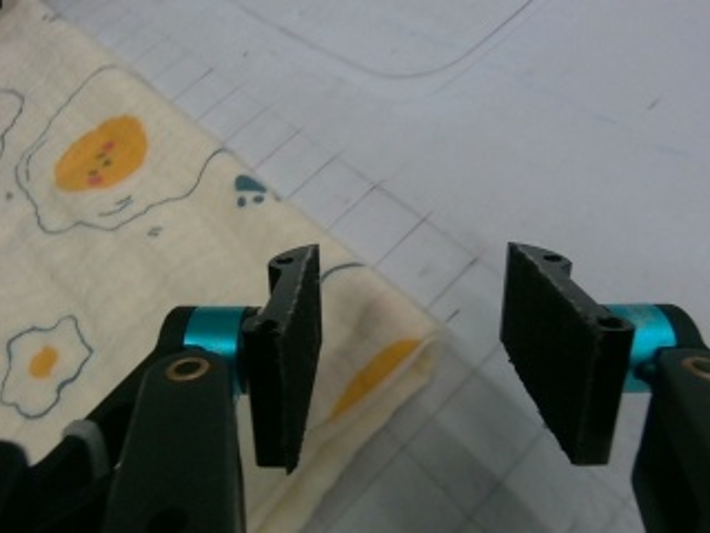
which is deeper point (524, 232) or point (460, 96)
Return JSON.
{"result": "point (460, 96)"}
Point (256, 338) is how far from the camera (cm)? No need to be exact. Return JSON.
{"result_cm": 7}
how far is it point (524, 232) to point (531, 363)
(in cm) No need to be exact. Return JSON.
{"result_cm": 5}
State how much farther from the camera point (653, 116) is than point (580, 352). (in cm) No need to be exact. Return JSON.
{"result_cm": 7}
How much distance separates the camera from point (433, 38) (cm)? No need to be exact. Return JSON.
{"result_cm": 17}
